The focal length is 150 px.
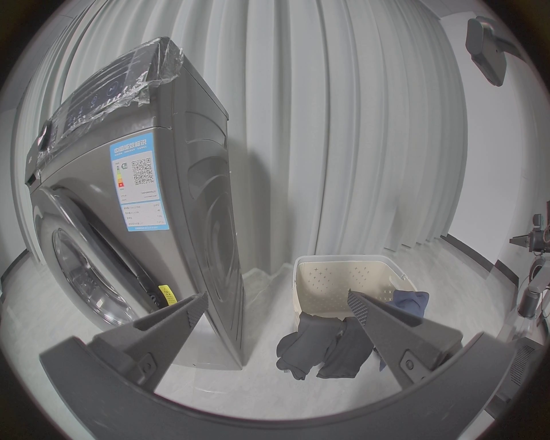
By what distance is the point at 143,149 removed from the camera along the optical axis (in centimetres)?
11.4

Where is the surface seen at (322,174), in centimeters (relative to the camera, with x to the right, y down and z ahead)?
(22.4, -20.7, 65.6)

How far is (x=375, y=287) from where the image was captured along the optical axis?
19.94 inches

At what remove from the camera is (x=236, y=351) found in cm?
35.0

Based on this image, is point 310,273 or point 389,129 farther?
point 389,129

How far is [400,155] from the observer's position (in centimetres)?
68.6

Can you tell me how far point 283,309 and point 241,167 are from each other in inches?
27.68

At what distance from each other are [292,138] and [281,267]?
732 mm

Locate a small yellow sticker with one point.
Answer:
[167,296]

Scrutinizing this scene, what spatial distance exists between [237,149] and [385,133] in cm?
77.1

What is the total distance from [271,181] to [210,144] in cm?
37.8

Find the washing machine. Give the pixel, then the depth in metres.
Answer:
[195,230], 0.205 metres

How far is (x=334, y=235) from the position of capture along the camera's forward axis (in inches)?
32.79

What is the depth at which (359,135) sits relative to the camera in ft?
2.006

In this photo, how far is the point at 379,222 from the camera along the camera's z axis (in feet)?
2.893

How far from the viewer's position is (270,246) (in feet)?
2.530

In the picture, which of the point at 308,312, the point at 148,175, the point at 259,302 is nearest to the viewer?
the point at 148,175

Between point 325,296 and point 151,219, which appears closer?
point 151,219

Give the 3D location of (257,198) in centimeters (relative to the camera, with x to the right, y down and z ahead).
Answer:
(-7.8, -10.3, 70.8)
